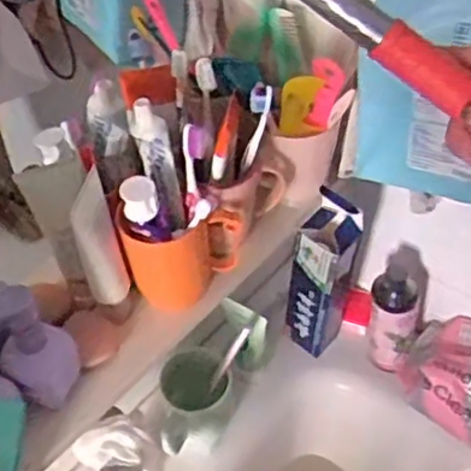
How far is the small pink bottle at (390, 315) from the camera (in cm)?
87.8
